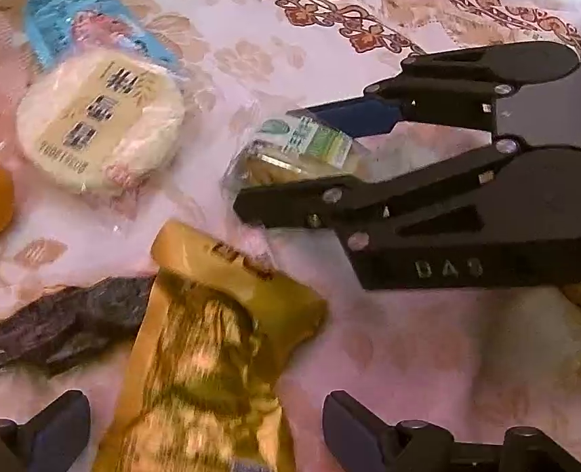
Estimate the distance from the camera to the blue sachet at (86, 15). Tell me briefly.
The camera is 23.1 cm from the blue sachet at (86, 15).

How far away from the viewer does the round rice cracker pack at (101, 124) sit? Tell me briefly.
Estimated at 19.4 cm.

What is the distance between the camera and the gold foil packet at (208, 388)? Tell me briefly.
The gold foil packet at (208, 388) sits about 13.6 cm away.

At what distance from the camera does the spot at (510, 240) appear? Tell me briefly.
Close to 12.5 cm.

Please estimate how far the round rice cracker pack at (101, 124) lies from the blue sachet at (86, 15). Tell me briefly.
roughly 8.4 cm

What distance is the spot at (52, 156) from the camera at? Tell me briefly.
That's 18.3 cm.

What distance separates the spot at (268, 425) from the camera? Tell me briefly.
Looks like 13.8 cm.

